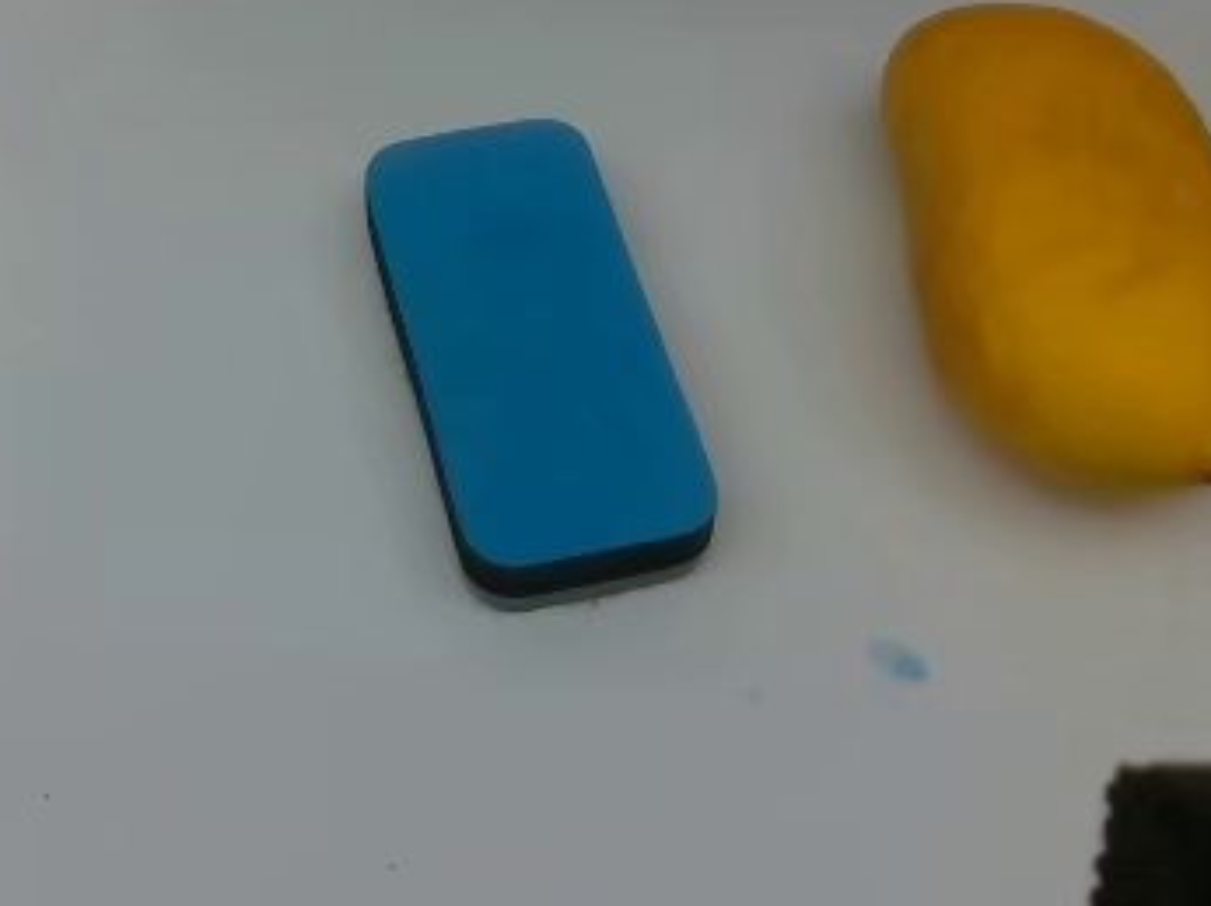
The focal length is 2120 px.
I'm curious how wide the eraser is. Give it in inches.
2.0
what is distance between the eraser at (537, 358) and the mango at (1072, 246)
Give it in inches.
3.9
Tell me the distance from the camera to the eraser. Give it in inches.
16.4
